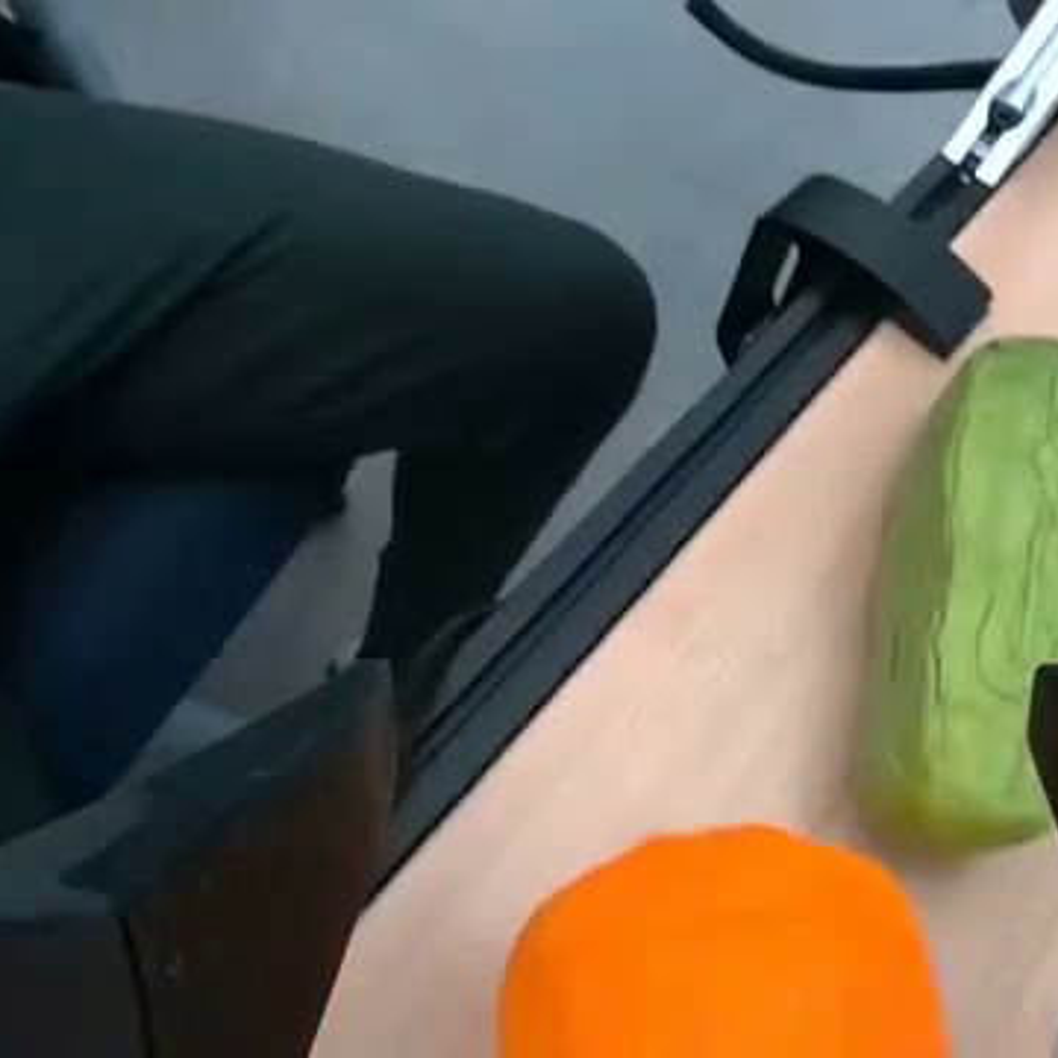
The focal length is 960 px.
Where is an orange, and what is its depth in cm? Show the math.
Position in the image: (727, 944)
Edge pixels: (518, 941), (924, 941)
Span in pixels = 924 - 518 = 406 px
Physical span: about 5.2 cm
Distance = focal length * physical span / span in pixels = 960 * 5.2 / 406 = 12.3 cm
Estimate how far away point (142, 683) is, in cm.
46.3
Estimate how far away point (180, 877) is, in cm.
6.3
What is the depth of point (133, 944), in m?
0.058
